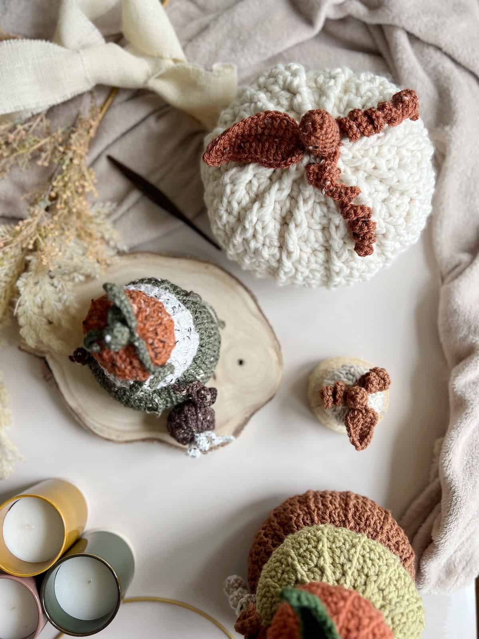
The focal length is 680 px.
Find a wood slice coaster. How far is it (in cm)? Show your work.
Position in the image: (232, 370)
Edges: (56, 382), (273, 332)
Size in pixels = sqrt((273 - 56)^2 + (382 - 332)^2) = 223 px
Actual size ≈ 21.4 cm
Depth = focal length * actual size / size in pixels = 680 * 21.4 / 223 = 65.3 cm
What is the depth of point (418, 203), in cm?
56.8
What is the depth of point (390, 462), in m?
0.665
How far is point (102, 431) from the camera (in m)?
0.644
